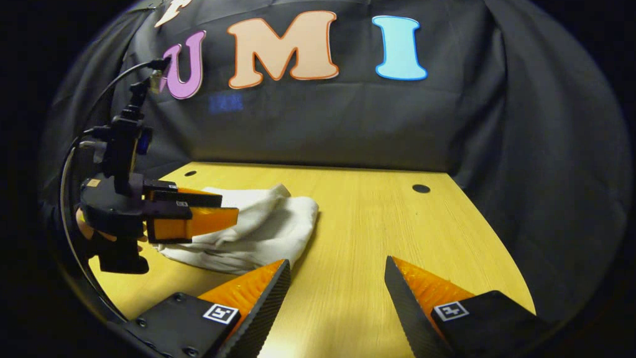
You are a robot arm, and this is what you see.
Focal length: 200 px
how about the point at x=329, y=163, is it farther than 0.9 m from the camera
(Y/N)

N.

how about the point at x=336, y=100, is it farther than 0.23 m from the camera
(Y/N)

Y.

how about the point at x=332, y=194, is it farther than 0.29 m from the camera
(Y/N)

Y.

how about the point at x=309, y=248, is it farther than 0.5 m from the camera
(Y/N)

N.

